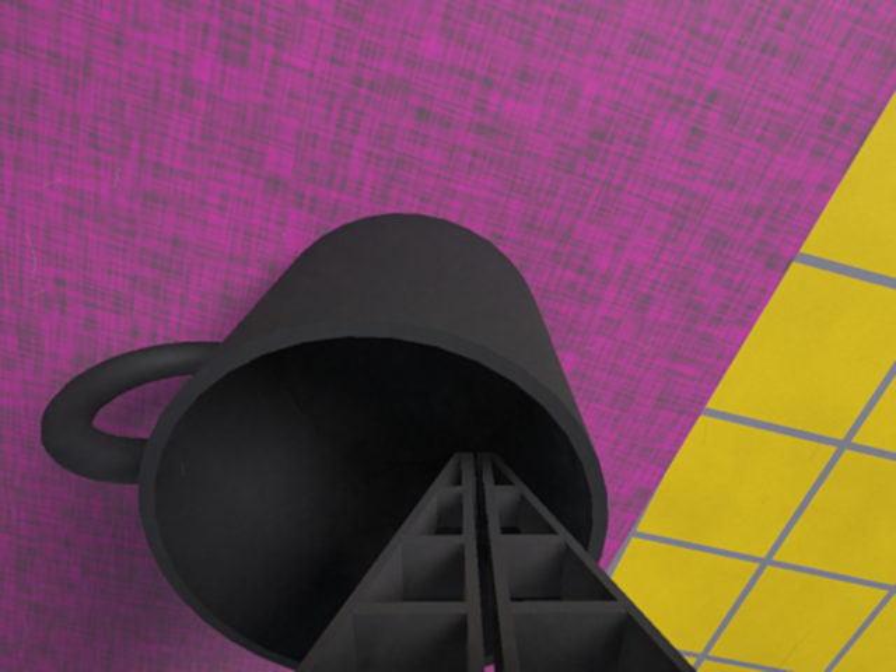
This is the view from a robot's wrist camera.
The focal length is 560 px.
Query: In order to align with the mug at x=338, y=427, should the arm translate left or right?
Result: left
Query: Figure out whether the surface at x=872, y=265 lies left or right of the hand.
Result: right
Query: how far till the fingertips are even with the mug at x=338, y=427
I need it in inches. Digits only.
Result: 2.2
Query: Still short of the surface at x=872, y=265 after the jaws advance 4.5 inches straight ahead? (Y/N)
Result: N
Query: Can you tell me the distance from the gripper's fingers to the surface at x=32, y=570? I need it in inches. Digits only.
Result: 8.3
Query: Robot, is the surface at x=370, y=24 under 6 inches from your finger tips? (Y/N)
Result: Y
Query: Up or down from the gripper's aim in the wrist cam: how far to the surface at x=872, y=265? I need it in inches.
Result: 1.2 up
